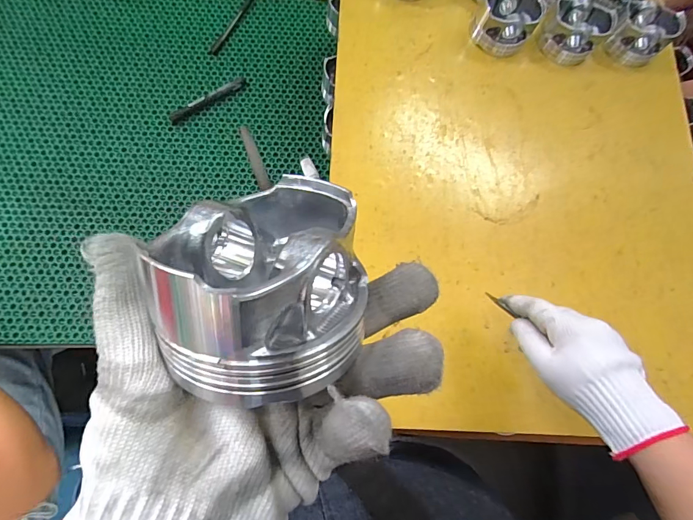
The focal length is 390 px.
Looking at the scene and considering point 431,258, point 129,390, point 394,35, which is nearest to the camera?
point 129,390

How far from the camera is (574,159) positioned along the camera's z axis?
525 mm

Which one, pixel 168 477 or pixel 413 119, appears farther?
pixel 413 119

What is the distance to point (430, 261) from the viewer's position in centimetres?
46.8

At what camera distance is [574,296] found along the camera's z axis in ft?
1.565

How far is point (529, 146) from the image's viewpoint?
0.520m

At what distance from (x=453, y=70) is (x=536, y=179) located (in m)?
0.183

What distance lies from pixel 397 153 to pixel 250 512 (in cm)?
43.3

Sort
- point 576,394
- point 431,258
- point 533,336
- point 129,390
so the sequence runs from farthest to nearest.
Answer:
1. point 431,258
2. point 533,336
3. point 576,394
4. point 129,390

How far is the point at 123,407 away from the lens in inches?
5.02

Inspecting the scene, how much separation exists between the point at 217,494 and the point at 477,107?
0.525m

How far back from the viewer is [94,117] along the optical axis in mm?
643

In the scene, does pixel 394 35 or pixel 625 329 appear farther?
pixel 394 35

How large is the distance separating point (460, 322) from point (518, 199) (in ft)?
0.581

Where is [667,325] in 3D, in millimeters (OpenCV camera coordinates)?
(383, 79, 481)

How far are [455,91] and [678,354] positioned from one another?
1.375ft

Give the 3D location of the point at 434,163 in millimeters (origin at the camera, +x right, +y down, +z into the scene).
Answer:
(111, -122, 501)

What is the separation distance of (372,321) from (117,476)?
10.5 cm

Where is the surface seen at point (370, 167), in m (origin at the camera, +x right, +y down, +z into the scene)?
(0.029, -0.115, 0.488)

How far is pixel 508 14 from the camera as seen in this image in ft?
1.740

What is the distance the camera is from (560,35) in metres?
0.532

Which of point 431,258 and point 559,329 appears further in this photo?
point 431,258

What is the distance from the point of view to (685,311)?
1.602ft
